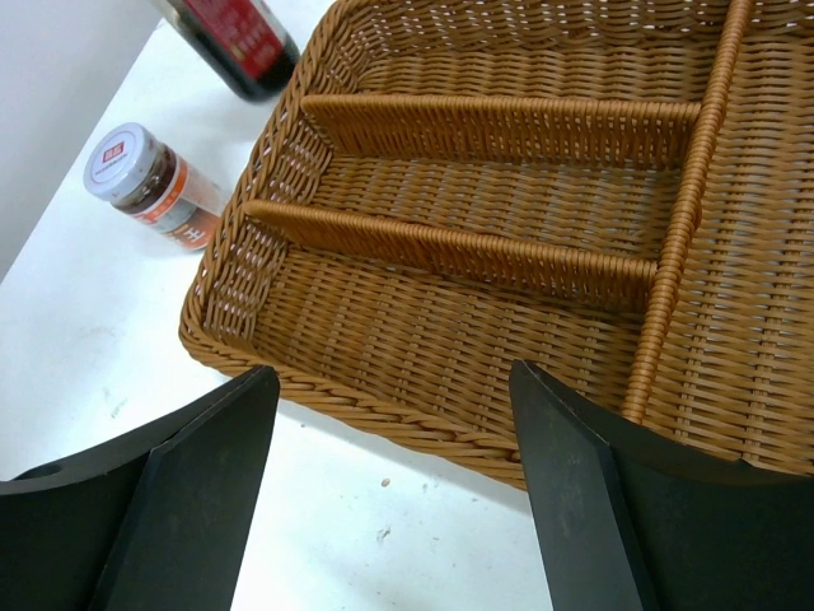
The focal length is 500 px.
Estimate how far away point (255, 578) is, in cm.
29.8
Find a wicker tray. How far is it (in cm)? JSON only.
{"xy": [394, 337], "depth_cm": 31.1}
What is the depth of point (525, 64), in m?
0.345
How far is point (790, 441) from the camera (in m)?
0.215
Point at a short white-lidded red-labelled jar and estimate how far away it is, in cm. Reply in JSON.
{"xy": [134, 172], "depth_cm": 35.0}
